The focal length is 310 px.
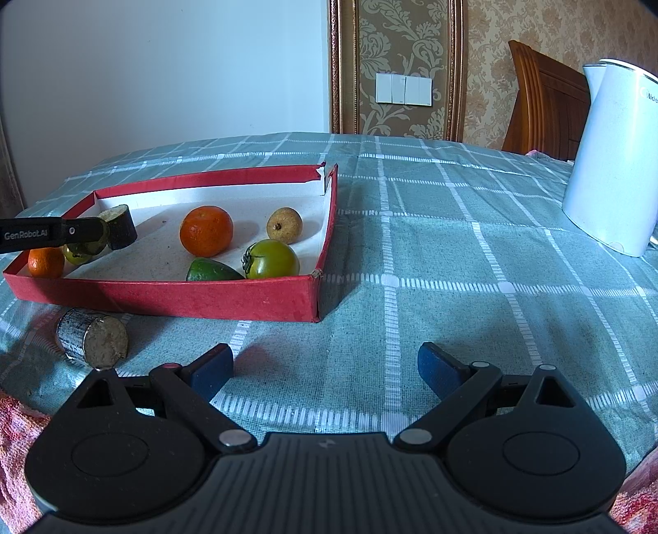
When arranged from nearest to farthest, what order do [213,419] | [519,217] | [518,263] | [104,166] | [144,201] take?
1. [213,419]
2. [518,263]
3. [519,217]
4. [144,201]
5. [104,166]

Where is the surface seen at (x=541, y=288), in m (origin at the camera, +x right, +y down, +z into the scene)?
(0.168, 0.012, 0.198)

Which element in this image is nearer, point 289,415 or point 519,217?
point 289,415

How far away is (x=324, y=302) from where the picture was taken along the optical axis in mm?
194

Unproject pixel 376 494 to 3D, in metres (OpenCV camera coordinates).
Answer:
(0.008, 0.037, 0.041)

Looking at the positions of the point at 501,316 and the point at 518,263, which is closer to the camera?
the point at 501,316

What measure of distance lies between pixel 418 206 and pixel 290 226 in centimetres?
14.8

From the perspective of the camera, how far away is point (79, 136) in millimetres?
708

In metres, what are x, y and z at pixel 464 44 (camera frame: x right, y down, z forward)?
(0.419, -0.700, 0.672)

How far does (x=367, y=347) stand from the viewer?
164 millimetres

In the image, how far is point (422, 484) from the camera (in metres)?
0.042

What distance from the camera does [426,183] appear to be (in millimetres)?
365

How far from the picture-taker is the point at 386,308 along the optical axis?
0.189 metres

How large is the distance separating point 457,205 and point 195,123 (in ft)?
2.684

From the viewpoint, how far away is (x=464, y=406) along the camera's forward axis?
6.6cm

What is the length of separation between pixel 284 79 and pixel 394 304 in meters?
0.833

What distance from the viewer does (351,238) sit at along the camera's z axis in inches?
10.08

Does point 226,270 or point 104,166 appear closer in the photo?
point 226,270

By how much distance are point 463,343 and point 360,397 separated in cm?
7.0

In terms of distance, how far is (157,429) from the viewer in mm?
53

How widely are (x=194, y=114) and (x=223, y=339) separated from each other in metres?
0.866

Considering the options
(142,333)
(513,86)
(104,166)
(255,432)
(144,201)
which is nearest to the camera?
(255,432)

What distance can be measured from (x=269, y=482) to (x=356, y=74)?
0.878m
